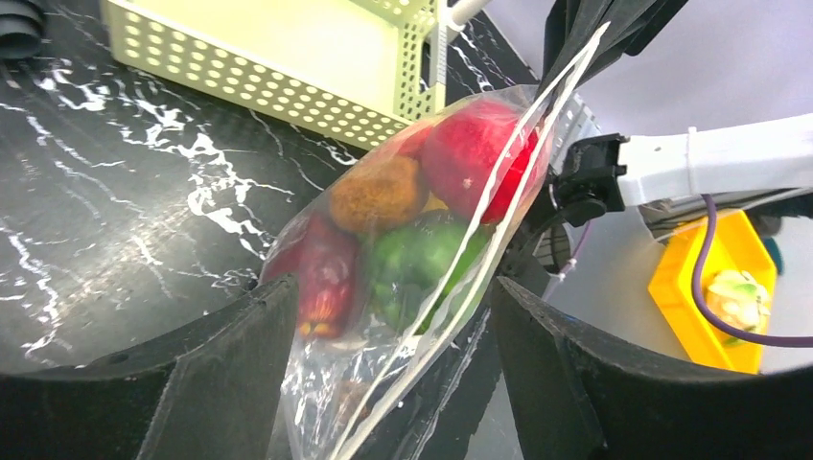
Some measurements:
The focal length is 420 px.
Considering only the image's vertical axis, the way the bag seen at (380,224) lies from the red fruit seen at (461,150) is down.
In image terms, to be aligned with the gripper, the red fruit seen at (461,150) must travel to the left.
